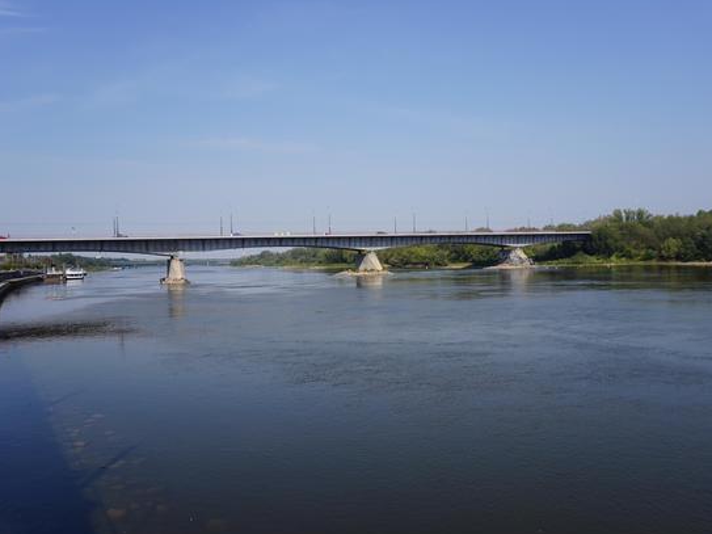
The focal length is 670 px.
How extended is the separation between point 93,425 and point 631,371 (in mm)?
18608

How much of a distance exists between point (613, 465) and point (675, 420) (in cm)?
443

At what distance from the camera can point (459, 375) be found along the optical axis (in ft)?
82.1

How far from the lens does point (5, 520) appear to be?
12772mm

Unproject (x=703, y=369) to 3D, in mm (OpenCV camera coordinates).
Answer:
(12899, 3803, 24823)

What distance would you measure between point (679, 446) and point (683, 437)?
791mm

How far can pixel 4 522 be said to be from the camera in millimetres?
12638

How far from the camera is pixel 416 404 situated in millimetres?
20587

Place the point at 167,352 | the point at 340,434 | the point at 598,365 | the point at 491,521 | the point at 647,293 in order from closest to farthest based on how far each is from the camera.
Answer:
the point at 491,521 < the point at 340,434 < the point at 598,365 < the point at 167,352 < the point at 647,293

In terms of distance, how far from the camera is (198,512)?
1273 centimetres

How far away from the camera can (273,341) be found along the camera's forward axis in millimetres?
35648

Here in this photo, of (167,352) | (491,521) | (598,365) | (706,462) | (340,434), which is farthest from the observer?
(167,352)

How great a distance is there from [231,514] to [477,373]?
47.6ft

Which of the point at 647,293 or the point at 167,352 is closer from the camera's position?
the point at 167,352

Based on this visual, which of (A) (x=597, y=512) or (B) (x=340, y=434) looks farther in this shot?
(B) (x=340, y=434)

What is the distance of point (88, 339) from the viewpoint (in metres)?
39.3

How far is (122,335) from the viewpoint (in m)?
40.5

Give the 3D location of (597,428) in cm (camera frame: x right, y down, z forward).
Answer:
(631, 422, 1750)

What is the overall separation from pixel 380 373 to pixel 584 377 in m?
7.47

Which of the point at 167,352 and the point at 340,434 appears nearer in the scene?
the point at 340,434

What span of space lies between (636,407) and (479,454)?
6567 mm

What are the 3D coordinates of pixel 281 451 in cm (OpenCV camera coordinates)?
(-181, 449, 1627)

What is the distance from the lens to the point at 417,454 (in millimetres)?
15830
